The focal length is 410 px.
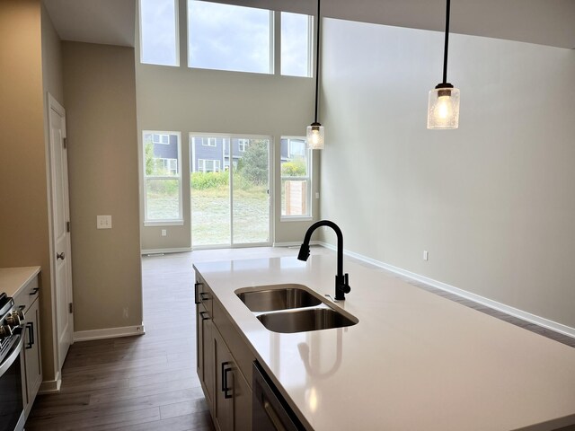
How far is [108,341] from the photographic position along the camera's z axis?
3.63 m

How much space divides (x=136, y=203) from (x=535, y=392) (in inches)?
132

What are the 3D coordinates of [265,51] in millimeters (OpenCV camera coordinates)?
(-458, -3414, 8492)

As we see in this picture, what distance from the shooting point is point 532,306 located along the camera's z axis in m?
4.24

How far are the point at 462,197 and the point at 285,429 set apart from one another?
15.1 feet

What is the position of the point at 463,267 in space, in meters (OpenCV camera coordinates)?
(2.19, 0.64, 5.09)

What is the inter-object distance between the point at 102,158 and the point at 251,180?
5052mm

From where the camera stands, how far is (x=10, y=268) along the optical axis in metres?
2.58

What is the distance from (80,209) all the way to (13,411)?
1.90 m

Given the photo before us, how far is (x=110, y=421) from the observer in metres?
2.47

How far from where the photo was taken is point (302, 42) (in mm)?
8812

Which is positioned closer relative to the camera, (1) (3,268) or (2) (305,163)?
(1) (3,268)

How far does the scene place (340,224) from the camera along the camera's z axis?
26.2 ft

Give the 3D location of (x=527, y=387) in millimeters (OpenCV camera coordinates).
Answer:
(669, 479, 1135)

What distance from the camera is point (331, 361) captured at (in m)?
1.29

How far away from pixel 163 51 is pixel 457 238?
6185mm

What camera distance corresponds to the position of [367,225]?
23.3 ft

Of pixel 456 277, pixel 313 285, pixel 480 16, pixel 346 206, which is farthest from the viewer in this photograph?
pixel 346 206

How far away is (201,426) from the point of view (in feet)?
7.96

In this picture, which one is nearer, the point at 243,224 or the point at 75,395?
the point at 75,395

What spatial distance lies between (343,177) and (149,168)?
12.2 feet

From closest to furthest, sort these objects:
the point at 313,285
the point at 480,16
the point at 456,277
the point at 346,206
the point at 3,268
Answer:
the point at 313,285
the point at 3,268
the point at 480,16
the point at 456,277
the point at 346,206

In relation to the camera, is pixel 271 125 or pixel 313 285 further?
pixel 271 125
